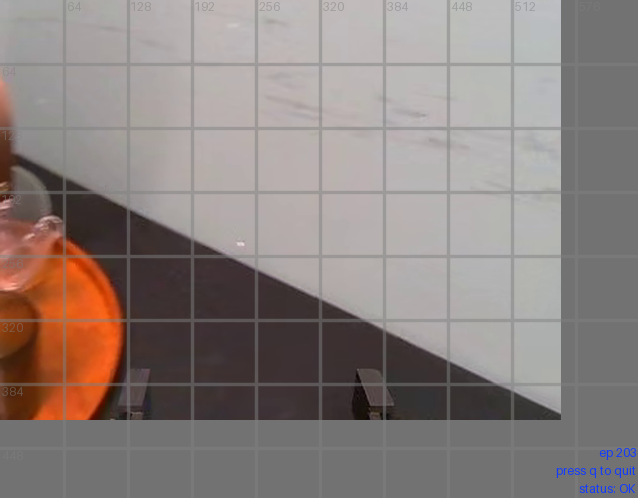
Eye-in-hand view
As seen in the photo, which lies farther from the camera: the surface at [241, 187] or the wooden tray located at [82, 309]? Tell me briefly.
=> The surface at [241, 187].
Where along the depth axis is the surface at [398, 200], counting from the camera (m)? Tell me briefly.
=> Roughly 0.408 m.
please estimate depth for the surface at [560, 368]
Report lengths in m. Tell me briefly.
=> The camera is 0.387 m from the surface at [560, 368].
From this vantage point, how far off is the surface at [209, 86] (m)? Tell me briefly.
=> Maybe 0.459 m.
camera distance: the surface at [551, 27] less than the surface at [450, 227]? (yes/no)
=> Yes.
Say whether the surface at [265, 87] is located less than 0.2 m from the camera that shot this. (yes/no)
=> No.
